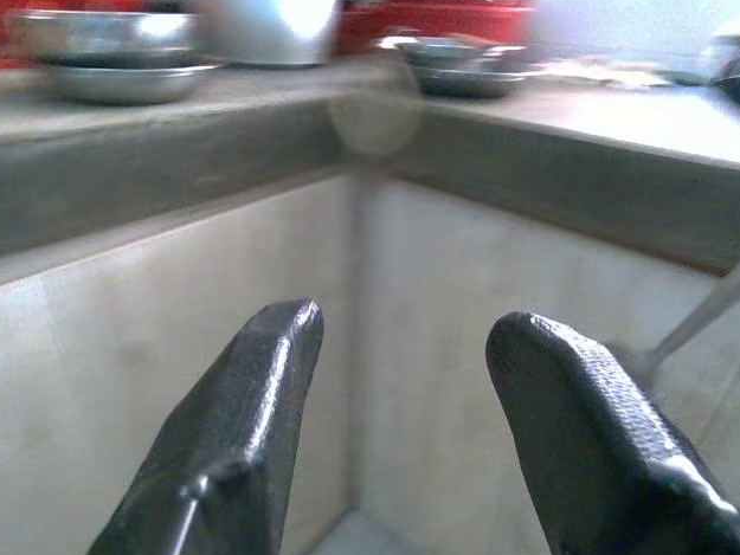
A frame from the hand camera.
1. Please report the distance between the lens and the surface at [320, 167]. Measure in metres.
0.502 m
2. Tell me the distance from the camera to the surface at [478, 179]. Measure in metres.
0.489 m
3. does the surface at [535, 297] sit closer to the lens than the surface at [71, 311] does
nope
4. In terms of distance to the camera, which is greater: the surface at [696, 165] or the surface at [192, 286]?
the surface at [192, 286]
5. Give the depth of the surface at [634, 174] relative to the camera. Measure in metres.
0.389 m
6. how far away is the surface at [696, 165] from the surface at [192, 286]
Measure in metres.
0.427 m
